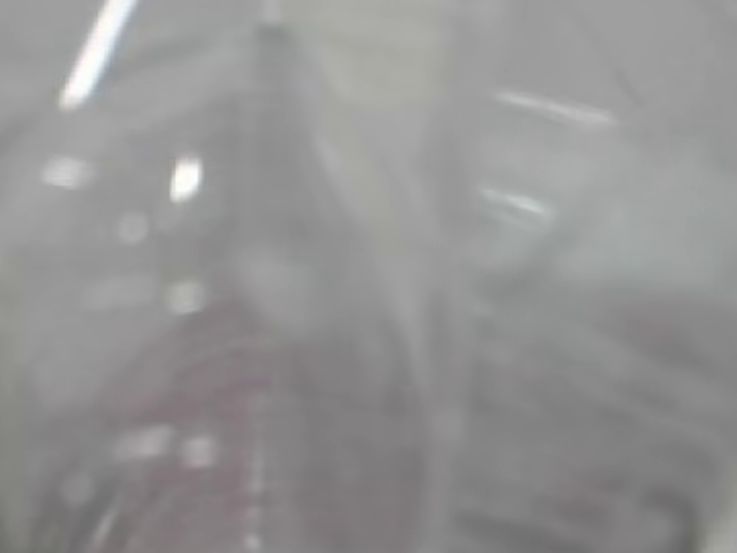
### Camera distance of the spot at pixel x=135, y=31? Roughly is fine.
34 cm

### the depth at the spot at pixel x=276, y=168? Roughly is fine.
34 cm

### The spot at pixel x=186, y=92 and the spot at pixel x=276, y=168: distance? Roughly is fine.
5 cm

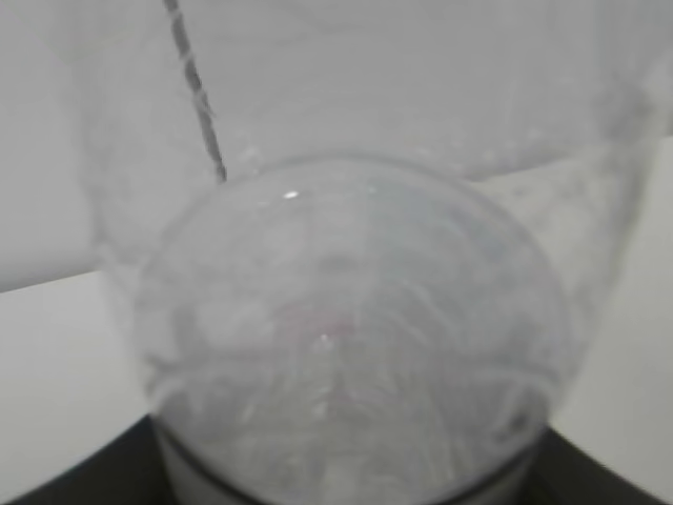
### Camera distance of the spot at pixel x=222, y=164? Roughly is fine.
38 cm

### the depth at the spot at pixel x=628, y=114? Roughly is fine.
41 cm

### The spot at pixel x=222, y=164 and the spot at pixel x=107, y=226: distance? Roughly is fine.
9 cm

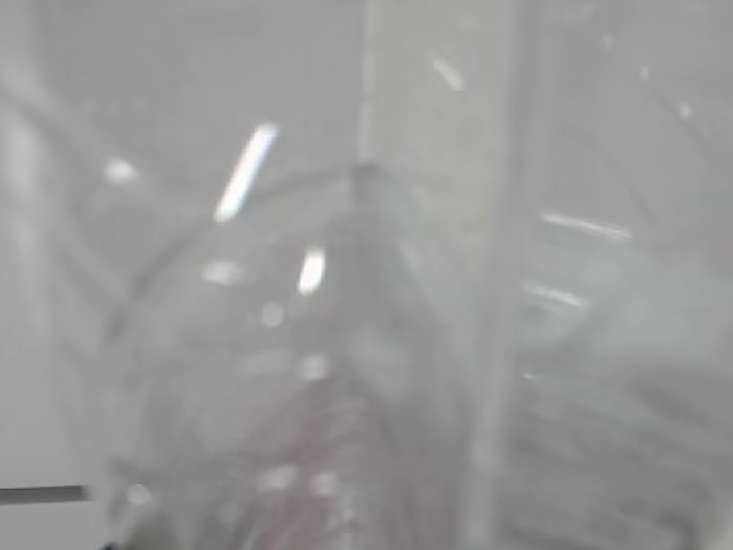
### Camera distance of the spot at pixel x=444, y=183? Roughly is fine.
36 cm

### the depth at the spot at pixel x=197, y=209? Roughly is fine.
36 cm

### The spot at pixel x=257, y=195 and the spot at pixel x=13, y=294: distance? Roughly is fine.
13 cm

